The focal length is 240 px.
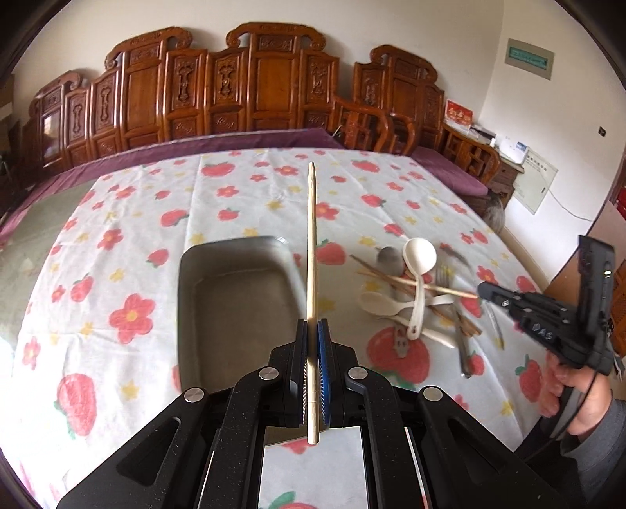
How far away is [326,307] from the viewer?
280 millimetres

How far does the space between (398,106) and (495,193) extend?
938 millimetres

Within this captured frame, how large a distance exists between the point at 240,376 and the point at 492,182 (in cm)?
173.9

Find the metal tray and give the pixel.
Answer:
(235,298)

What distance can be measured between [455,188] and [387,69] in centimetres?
84.2

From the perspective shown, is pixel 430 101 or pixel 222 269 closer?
pixel 222 269

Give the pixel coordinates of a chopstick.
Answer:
(311,243)

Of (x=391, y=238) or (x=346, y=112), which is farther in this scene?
(x=346, y=112)

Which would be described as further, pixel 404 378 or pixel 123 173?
pixel 123 173

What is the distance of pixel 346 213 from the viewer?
42.4 centimetres

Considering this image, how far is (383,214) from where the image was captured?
442 millimetres

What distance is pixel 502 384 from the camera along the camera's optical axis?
21.8 cm

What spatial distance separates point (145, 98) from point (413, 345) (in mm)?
1457

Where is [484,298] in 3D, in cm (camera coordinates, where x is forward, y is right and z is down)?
(20.9, 18.4, 3.4)

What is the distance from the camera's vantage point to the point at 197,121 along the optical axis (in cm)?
95.8

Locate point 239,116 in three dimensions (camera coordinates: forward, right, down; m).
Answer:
(1.014, -0.371, -0.761)

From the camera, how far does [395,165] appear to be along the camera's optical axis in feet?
2.151

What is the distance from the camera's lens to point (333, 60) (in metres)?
0.947

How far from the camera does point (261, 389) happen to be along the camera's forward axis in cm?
7.2
